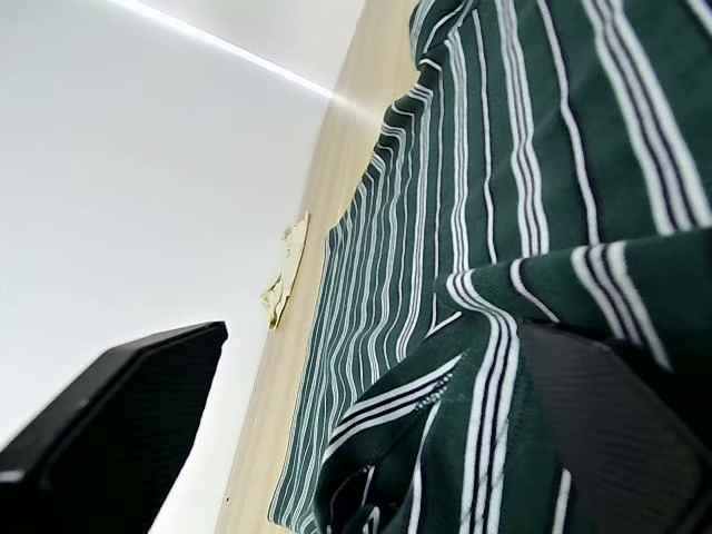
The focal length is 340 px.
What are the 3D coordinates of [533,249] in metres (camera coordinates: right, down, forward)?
(0.063, -0.015, 0.123)

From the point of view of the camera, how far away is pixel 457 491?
4.62 inches

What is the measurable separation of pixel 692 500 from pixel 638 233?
6.9 cm

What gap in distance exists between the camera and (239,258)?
0.722 m

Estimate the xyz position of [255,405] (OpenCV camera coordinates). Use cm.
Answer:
(-18.6, 20.5, 59.6)

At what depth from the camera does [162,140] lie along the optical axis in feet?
2.336

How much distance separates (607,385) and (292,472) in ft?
1.048

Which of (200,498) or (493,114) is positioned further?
(200,498)

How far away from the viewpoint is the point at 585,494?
69 mm

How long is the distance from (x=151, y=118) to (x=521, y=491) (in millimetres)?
891

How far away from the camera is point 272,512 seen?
1.122ft

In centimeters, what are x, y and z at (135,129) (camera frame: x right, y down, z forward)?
(-46.4, -32.9, 69.3)

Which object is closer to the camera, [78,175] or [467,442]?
[467,442]

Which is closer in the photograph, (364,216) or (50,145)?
(364,216)

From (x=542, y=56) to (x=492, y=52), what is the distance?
0.149ft

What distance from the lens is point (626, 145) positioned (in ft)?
0.329

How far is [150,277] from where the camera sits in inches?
25.19

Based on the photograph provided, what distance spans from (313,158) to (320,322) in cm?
62.0

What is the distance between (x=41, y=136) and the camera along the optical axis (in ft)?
2.021

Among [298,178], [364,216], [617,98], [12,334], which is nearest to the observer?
[617,98]

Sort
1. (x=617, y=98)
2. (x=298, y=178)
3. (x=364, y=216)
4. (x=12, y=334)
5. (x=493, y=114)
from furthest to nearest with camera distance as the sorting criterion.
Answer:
(x=298, y=178), (x=12, y=334), (x=364, y=216), (x=493, y=114), (x=617, y=98)

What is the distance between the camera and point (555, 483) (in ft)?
0.307

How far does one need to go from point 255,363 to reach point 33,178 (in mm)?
516
